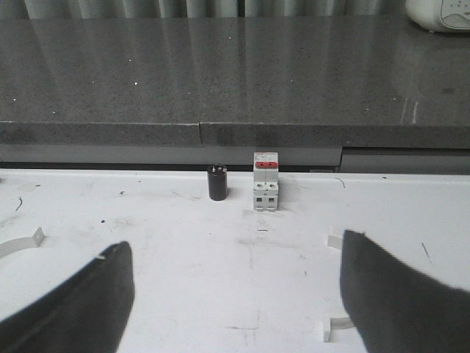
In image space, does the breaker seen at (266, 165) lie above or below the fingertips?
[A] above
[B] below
[A] above
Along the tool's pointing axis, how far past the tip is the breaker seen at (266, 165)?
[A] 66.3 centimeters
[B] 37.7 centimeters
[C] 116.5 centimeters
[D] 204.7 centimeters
[B] 37.7 centimeters
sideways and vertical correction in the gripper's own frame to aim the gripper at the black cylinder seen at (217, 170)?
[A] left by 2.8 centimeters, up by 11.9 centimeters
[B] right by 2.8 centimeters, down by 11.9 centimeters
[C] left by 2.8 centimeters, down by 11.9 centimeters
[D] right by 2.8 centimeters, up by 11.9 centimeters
[C] left by 2.8 centimeters, down by 11.9 centimeters
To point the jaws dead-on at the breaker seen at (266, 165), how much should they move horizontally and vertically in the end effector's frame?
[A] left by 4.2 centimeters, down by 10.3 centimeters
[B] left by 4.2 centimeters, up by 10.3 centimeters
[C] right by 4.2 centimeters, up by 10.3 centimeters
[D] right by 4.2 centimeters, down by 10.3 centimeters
[D] right by 4.2 centimeters, down by 10.3 centimeters
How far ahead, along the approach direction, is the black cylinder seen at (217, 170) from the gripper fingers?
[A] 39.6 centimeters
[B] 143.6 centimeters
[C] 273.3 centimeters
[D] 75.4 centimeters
[A] 39.6 centimeters
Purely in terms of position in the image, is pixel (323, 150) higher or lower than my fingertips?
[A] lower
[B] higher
[B] higher
